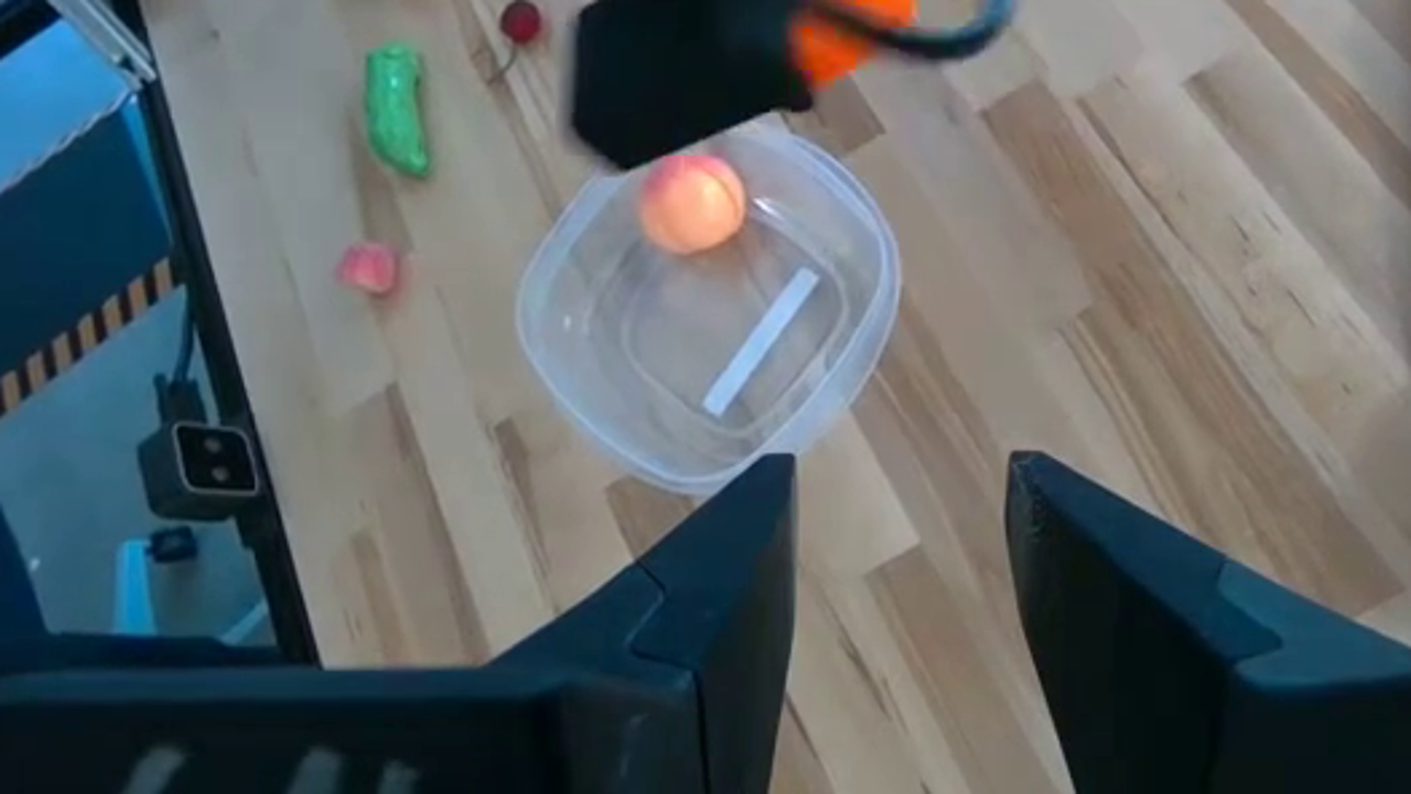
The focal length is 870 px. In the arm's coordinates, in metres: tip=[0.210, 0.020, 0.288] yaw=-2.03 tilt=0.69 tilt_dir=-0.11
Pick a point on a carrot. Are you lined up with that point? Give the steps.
Carrot: pixel (854, 22)
Where the gripper would land if lowered straight down: (1035, 568)
Error right in the picture ≈ -0.031 m
Error up in the picture ≈ 0.146 m
Picture right, in the arm's axes = (cos(yaw), sin(yaw)) = (cos(-2.03), sin(-2.03)) = (-0.443, -0.896)
Picture up, in the arm's axes = (-sin(yaw), cos(yaw)) = (0.896, -0.443)
Move = error right × picture right + error up × picture up = -0.031 × (-0.443, -0.896) + 0.146 × (0.896, -0.443) = (0.145, -0.037) m
New position = tip + move = (0.210, 0.020) + (0.145, -0.037) = (0.355, -0.017) m
Length of the move = √(0.145² + (-0.037)²) = 0.150 m
Lined up (within 0.02 m)? 0.150 ≥ 0.02, so no
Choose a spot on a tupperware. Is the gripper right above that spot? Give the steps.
Tupperware: pixel (712, 323)
Where the gripper would land if lowered straight down: (1035, 568)
Error right in the picture ≈ -0.158 m
Error up in the picture ≈ 0.126 m
Picture right, in the arm's axes = (cos(yaw), sin(yaw)) = (cos(-2.03), sin(-2.03)) = (-0.443, -0.896)
Picture up, in the arm's axes = (-sin(yaw), cos(yaw)) = (0.896, -0.443)
Move = error right × picture right + error up × picture up = -0.158 × (-0.443, -0.896) + 0.126 × (0.896, -0.443) = (0.183, 0.086) m
New position = tip + move = (0.210, 0.020) + (0.183, 0.086) = (0.393, 0.106) m
Length of the move = √(0.183² + 0.086²) = 0.202 m
Lined up (within 0.02 m)? 0.202 ≥ 0.02, so no
